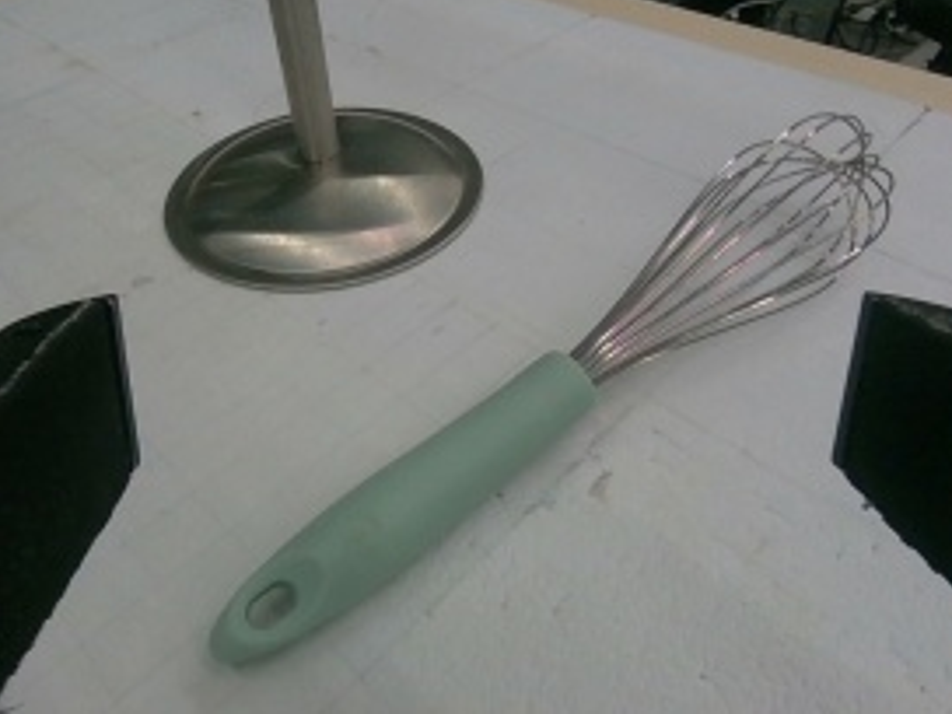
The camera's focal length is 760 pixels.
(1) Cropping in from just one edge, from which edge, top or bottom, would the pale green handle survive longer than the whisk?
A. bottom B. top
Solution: B. top
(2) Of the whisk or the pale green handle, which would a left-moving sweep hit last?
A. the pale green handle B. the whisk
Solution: A. the pale green handle
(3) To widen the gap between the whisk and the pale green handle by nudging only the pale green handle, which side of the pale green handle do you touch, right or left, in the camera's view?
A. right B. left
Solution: A. right
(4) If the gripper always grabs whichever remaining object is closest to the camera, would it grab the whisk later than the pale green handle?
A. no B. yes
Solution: B. yes
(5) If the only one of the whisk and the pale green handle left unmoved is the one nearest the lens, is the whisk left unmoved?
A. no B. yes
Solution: A. no
